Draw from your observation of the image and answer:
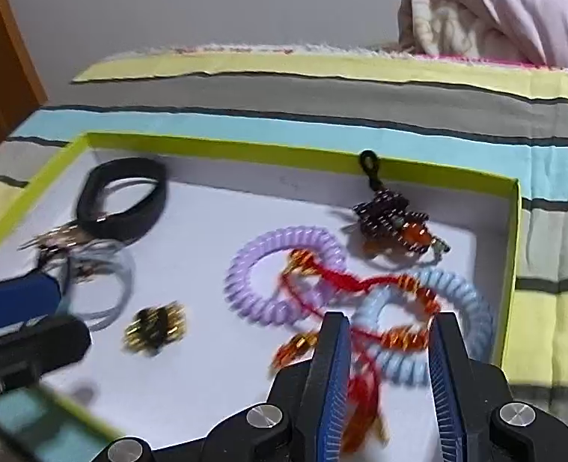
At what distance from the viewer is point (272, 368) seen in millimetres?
181

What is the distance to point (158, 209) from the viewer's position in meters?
0.256

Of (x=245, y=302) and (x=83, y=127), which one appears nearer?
(x=245, y=302)

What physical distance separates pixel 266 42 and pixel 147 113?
100.2 centimetres

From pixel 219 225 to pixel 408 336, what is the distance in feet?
0.392

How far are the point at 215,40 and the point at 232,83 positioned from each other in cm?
99.5

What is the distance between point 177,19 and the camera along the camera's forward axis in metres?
1.191

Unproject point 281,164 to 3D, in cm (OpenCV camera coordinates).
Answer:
(-0.2, -3.4, 23.6)

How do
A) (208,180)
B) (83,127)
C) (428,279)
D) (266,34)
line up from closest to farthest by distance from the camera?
(428,279), (208,180), (83,127), (266,34)

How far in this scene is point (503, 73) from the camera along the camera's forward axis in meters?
0.290

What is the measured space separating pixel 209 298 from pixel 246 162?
7.7 centimetres

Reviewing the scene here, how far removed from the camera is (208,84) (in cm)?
36.7

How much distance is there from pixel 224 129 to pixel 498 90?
191 millimetres

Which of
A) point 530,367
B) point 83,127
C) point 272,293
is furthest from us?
point 83,127

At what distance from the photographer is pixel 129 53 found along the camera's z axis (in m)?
0.475

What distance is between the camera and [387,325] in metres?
0.181

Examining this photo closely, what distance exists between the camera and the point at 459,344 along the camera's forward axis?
98 mm

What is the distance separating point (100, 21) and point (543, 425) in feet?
4.601

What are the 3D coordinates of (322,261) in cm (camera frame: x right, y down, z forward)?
(1.7, 1.4, 20.7)

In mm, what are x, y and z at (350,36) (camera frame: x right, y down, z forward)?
(178, -569, 1256)

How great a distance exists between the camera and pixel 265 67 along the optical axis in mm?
365

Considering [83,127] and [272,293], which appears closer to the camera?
[272,293]

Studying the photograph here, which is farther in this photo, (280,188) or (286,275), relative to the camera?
(280,188)
